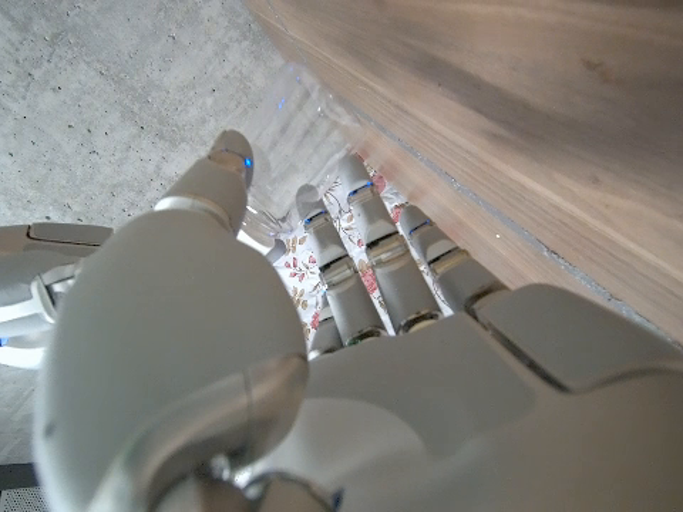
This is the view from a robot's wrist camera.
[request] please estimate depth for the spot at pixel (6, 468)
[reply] The spot at pixel (6, 468) sits about 0.975 m away.
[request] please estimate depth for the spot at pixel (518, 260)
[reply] The spot at pixel (518, 260) sits about 0.326 m away.
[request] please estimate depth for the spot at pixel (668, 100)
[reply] The spot at pixel (668, 100) sits about 0.100 m away.
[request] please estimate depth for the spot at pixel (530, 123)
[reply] The spot at pixel (530, 123) sits about 0.157 m away.
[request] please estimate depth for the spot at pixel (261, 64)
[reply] The spot at pixel (261, 64) sits about 0.674 m away.
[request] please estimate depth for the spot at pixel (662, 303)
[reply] The spot at pixel (662, 303) sits about 0.176 m away.
